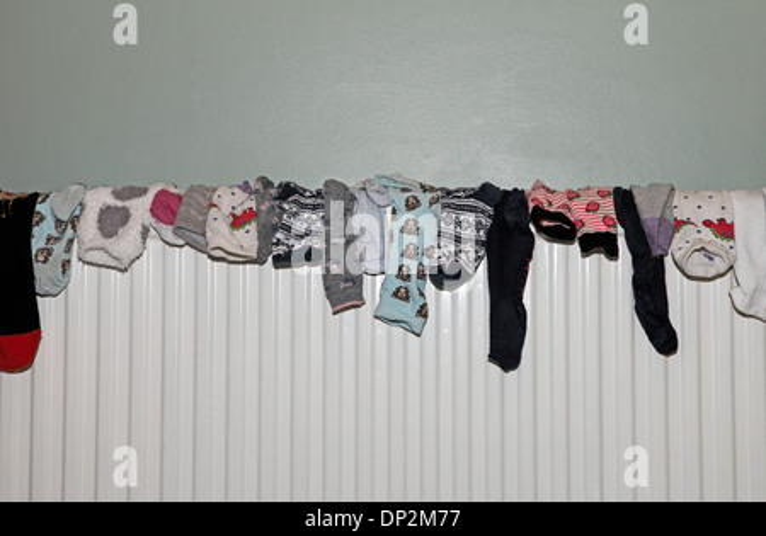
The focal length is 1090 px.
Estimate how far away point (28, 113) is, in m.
1.453
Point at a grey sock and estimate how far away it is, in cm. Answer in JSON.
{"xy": [339, 249], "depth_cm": 135.3}
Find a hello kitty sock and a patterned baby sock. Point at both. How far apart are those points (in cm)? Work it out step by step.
Hello kitty sock: at (703, 233), depth ≈ 133.0 cm
Patterned baby sock: at (409, 254), depth ≈ 135.7 cm
Difference across the image ≈ 35.9 cm
Depth difference = 135.7 - 133.0 = 2.7 cm
Distance = √(difference across the image² + depth difference²) = √(35.9² + 2.7²) = 36.0 cm
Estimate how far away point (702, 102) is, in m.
1.432
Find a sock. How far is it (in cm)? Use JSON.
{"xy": [509, 279], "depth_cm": 134.8}
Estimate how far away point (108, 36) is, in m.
1.454
